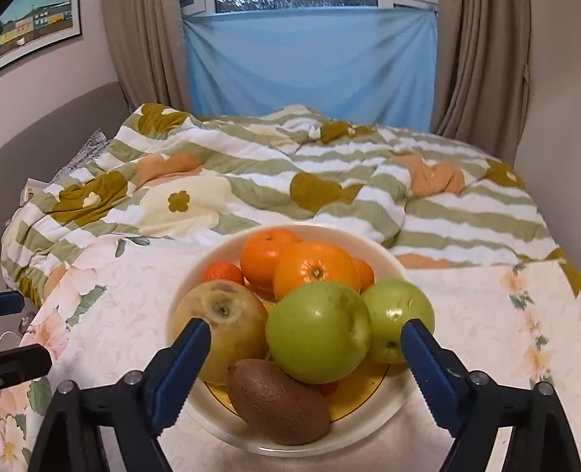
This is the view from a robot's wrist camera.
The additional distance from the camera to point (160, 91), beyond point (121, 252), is 0.876 m.
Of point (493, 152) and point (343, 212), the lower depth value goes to point (343, 212).
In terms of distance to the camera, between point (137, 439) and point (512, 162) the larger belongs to point (512, 162).
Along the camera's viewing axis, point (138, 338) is 0.207 m out.
